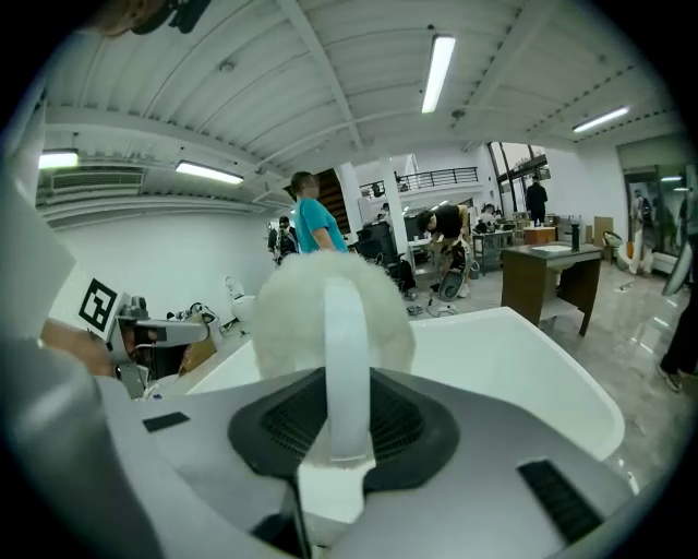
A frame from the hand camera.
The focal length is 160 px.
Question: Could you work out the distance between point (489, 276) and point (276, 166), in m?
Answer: 4.34 m or so.

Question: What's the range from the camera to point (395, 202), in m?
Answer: About 2.68 m.

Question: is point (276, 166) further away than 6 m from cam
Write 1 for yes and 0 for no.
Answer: 0

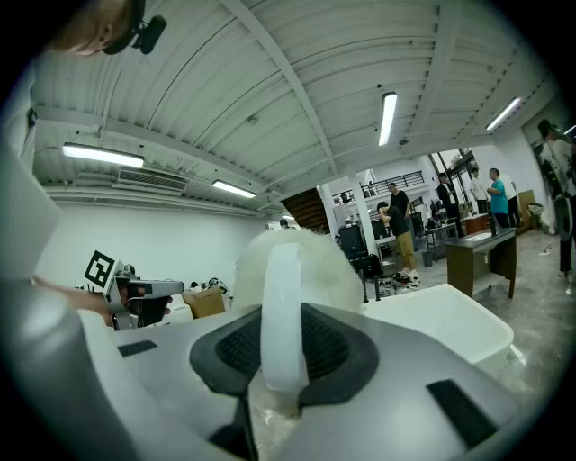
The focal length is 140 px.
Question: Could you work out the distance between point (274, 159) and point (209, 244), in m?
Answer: 2.47 m or so.

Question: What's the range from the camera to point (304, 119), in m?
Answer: About 1.61 m.

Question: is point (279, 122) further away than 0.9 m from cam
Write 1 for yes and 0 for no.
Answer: 1

